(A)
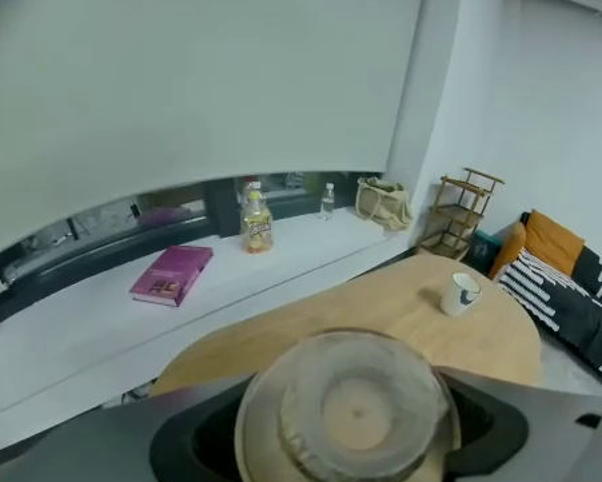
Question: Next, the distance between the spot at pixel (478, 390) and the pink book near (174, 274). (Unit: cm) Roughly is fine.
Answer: 67

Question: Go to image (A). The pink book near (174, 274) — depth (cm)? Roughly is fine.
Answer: 56

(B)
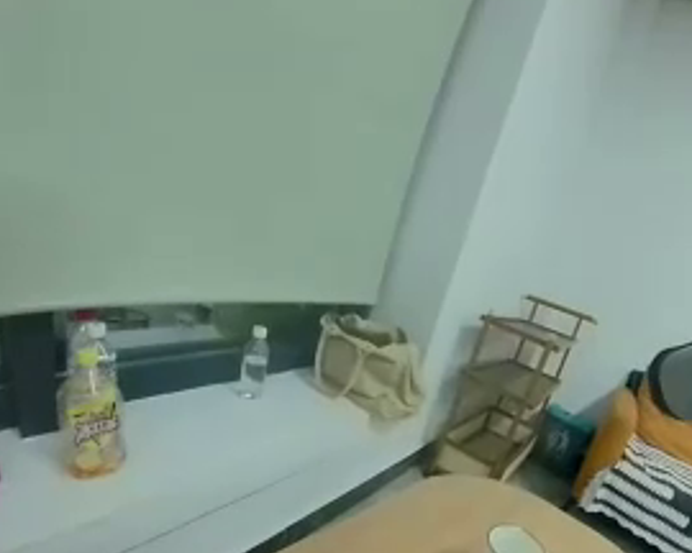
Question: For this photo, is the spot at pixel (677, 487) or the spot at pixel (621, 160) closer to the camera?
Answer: spot at pixel (677, 487)

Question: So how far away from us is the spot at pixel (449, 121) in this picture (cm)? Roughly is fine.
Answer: 115

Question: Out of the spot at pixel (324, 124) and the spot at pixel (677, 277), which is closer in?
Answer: spot at pixel (324, 124)

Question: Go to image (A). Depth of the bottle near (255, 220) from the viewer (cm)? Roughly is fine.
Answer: 65

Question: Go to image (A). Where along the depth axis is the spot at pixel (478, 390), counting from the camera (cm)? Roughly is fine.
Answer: 5

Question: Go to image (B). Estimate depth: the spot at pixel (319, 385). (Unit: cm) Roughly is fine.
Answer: 106

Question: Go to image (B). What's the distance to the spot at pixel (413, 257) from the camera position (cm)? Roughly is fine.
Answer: 118

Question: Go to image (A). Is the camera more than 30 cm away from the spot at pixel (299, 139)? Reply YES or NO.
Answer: YES.

